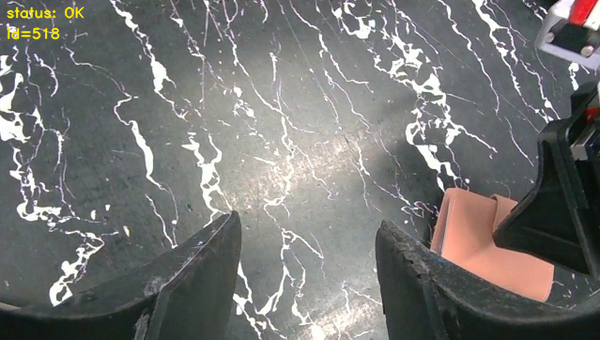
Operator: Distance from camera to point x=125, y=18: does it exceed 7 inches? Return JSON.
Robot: {"estimate": true}
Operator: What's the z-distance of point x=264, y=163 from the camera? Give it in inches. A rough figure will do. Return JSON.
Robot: {"estimate_in": 14}
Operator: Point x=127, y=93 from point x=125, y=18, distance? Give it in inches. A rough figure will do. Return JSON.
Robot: {"estimate_in": 3}
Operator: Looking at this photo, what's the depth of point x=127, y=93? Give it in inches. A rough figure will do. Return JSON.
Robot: {"estimate_in": 14}
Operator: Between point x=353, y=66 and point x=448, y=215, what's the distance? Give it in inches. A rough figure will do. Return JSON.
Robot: {"estimate_in": 6}
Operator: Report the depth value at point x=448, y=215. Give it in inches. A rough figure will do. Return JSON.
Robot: {"estimate_in": 13}
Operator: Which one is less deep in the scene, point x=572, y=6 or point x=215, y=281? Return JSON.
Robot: {"estimate": "point x=215, y=281"}
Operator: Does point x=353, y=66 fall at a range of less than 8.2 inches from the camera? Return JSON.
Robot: {"estimate": false}
